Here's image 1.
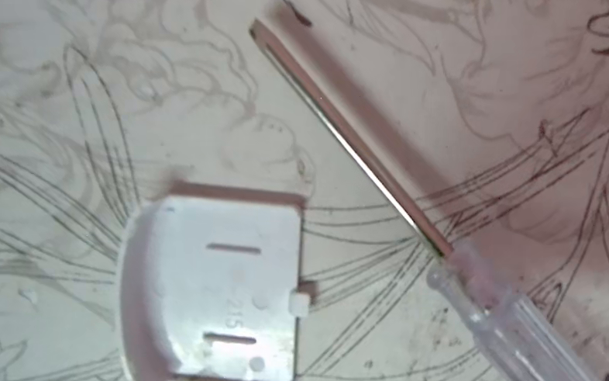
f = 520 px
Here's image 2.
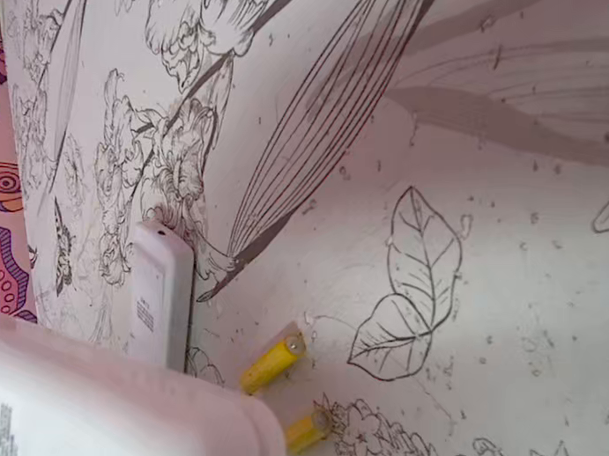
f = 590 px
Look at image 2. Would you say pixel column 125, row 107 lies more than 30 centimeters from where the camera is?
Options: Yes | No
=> Yes
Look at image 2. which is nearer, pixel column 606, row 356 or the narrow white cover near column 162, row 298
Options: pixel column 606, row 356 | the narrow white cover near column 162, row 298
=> pixel column 606, row 356
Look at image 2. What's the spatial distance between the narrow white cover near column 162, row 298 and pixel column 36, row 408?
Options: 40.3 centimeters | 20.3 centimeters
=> 20.3 centimeters
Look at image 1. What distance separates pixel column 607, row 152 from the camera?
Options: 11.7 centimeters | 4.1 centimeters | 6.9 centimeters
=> 11.7 centimeters
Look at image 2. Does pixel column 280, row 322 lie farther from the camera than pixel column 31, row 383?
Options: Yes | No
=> Yes
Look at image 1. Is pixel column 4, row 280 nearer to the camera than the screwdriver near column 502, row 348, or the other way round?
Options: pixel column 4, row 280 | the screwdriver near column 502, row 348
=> the screwdriver near column 502, row 348
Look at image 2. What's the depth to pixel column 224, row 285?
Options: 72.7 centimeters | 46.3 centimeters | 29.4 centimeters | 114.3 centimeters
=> 29.4 centimeters
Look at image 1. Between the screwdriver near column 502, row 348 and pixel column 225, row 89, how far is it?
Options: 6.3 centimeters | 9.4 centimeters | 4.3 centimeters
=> 9.4 centimeters
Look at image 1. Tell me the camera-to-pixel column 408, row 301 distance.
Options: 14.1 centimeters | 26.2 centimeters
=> 14.1 centimeters
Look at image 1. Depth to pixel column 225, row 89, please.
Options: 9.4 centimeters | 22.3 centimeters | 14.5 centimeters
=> 14.5 centimeters
